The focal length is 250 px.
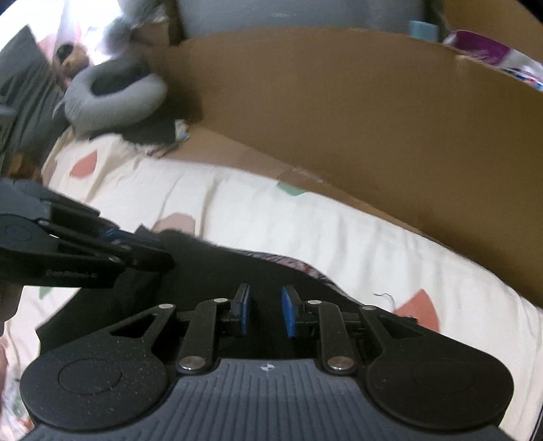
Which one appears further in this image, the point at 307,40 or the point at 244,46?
the point at 244,46

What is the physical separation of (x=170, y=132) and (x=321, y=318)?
0.53m

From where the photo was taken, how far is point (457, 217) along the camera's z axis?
20.7 cm

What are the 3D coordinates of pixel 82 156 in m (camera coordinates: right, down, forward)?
(-0.378, -0.149, 0.394)

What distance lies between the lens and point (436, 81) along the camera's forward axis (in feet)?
0.48

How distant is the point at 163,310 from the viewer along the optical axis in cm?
8.1

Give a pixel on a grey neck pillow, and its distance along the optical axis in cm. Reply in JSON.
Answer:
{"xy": [112, 98], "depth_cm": 40.6}

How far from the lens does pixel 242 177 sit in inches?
13.51

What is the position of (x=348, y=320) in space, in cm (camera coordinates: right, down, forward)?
(2.9, 3.3, 8.4)

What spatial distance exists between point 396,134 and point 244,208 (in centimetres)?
19.4

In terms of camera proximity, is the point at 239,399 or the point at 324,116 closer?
the point at 239,399

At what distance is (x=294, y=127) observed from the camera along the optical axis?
33.7 centimetres

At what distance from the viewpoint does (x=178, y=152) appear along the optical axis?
0.48 metres

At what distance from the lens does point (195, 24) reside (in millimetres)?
371

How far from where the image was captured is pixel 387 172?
25.7 cm

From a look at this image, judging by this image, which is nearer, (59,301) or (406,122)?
(406,122)

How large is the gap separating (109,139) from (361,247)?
48.1 cm

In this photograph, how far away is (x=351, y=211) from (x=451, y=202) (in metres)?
0.12

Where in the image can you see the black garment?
(217, 268)
